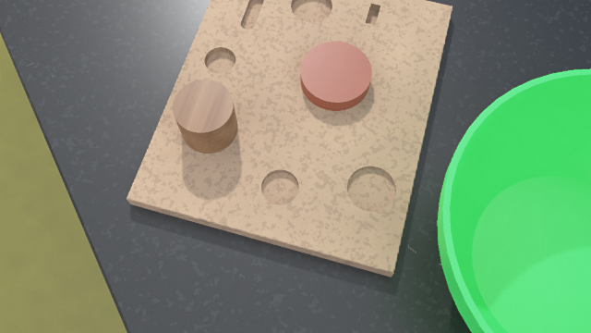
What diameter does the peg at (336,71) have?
2 inches
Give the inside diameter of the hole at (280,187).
1 inch
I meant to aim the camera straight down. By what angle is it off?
23 degrees
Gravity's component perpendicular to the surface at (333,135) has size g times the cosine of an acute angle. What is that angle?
0 degrees
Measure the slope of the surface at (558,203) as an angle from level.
0 degrees
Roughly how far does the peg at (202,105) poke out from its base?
1 inch
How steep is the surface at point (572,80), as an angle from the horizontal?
87 degrees
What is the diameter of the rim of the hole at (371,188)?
1 inch
